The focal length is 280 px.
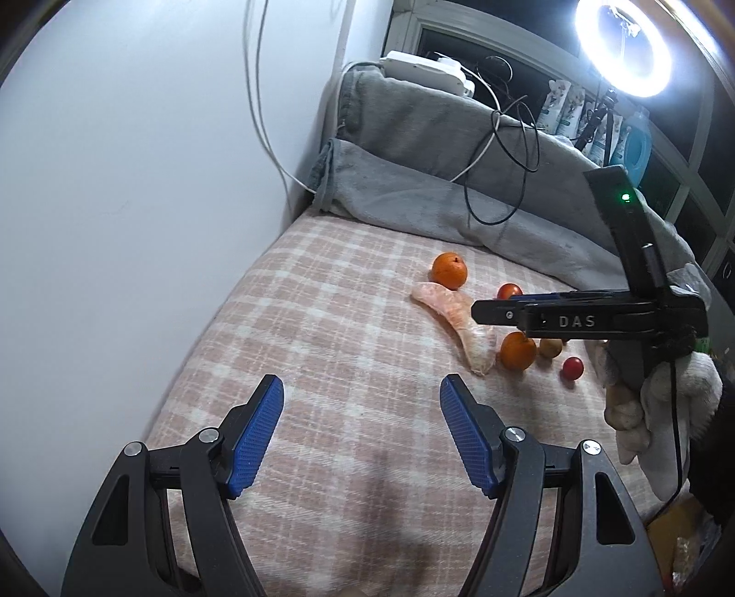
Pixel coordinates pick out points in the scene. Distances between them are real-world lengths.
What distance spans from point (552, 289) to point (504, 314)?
25.2cm

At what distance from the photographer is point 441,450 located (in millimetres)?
170

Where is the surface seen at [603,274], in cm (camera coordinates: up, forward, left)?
(5.2, 36.1, -42.5)

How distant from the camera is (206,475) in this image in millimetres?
55

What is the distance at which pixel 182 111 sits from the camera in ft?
0.37

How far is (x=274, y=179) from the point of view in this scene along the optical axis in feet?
0.92

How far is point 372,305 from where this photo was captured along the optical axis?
261 mm

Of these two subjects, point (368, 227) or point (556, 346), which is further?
point (368, 227)

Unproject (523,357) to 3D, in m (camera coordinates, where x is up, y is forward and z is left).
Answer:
(-0.047, 0.220, -0.144)

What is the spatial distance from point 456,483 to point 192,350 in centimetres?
22.8

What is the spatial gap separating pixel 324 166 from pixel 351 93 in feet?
0.39

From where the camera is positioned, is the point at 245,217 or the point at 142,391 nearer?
the point at 142,391

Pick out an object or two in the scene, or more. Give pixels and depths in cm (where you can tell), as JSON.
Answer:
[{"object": "pomelo segment", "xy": [460, 329], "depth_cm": 24.1}, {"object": "bright ring light", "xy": [623, 46]}, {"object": "white wall", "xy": [138, 184], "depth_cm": 10.6}]

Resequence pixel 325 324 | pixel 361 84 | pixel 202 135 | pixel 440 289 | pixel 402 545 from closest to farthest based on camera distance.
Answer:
pixel 402 545 < pixel 202 135 < pixel 325 324 < pixel 440 289 < pixel 361 84

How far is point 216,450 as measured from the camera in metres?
0.07

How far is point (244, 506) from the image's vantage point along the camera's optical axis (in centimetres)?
12.2

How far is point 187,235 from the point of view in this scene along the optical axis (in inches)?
6.60

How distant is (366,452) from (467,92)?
1.545 feet
